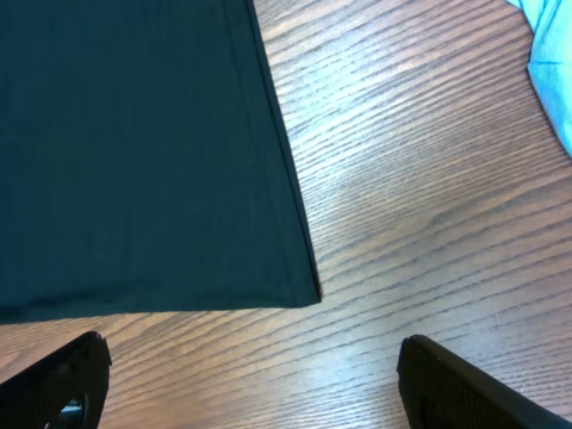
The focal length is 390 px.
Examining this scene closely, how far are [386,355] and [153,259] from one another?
0.652 ft

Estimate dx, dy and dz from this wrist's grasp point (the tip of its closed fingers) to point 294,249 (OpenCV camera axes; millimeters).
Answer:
(14, -8, 196)

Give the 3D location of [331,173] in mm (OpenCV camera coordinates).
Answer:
(31, -29, 276)

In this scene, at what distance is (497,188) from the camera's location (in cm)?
25.6

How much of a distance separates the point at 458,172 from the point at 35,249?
0.365 meters

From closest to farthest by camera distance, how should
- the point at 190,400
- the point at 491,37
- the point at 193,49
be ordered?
the point at 491,37 < the point at 193,49 < the point at 190,400

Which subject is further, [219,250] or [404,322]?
[219,250]

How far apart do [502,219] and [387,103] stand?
10.5cm

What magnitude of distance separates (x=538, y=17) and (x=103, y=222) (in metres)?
0.338

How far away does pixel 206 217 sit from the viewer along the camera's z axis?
30.2cm

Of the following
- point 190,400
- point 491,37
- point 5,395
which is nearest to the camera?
point 5,395

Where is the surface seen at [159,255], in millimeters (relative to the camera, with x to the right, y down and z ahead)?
(-107, 35, 317)

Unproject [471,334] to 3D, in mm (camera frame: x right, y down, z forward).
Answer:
(125, 82, 274)

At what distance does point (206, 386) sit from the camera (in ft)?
1.083

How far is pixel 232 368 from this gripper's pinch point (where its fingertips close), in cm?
24.8

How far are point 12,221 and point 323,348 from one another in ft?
1.015

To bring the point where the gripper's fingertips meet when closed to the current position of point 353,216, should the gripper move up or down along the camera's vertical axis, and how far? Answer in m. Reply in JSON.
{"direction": "up", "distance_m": 0.033}

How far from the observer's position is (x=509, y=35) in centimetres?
24.0

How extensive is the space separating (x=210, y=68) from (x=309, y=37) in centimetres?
7.5

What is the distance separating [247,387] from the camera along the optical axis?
321 mm

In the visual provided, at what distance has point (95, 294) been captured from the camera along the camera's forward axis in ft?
1.110

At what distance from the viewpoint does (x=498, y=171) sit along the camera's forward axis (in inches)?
9.98

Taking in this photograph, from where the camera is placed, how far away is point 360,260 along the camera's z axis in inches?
11.12

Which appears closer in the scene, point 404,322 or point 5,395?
point 5,395

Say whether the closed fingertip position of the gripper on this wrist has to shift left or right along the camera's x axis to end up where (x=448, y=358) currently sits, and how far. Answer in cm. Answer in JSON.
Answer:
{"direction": "right", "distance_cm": 4.1}

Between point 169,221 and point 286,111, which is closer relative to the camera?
point 286,111

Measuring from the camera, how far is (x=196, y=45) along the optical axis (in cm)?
28.0
